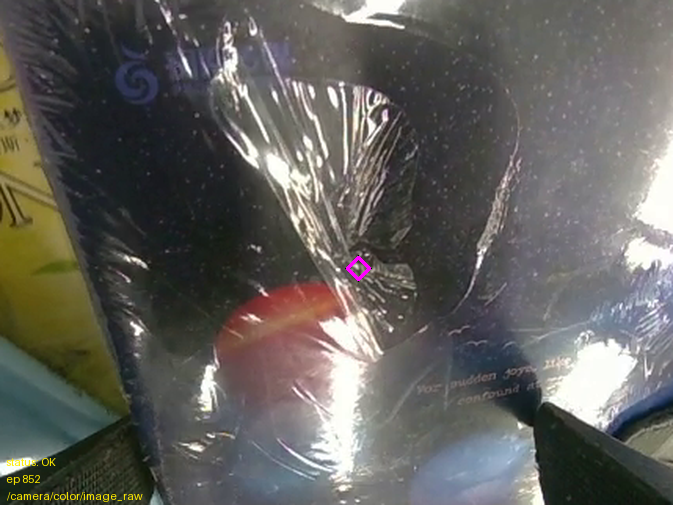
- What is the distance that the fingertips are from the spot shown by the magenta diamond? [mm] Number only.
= 52
